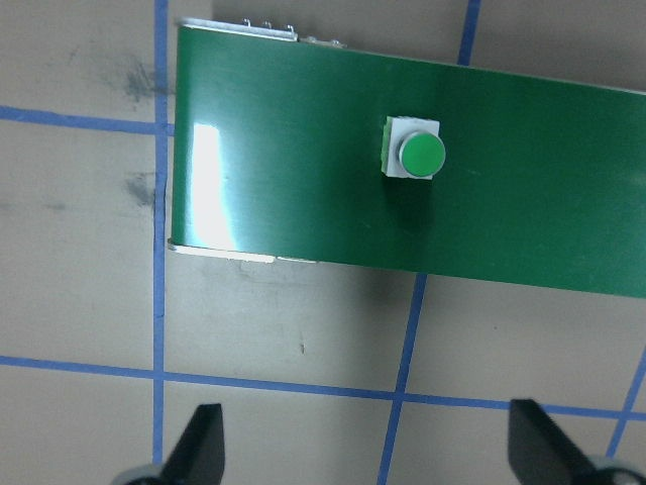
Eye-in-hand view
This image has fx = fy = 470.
Query: From this vantage point, how far off is pixel (507, 114)? Tell me briefly.
Result: Depth: 0.330 m.
Query: From this vantage point, how far off is pixel (378, 411)? Tell me briefly.
Result: Roughly 0.482 m.
Query: Pixel (25, 384) or pixel (196, 75): which one is nearer the camera? Tell me briefly.
Result: Pixel (196, 75), it seems.
Query: Is pixel (164, 286) at less than 0.7 m from the camera?
Result: yes
Query: Pixel (474, 188) — depth? Tell me briefly.
Result: Depth: 0.344 m.
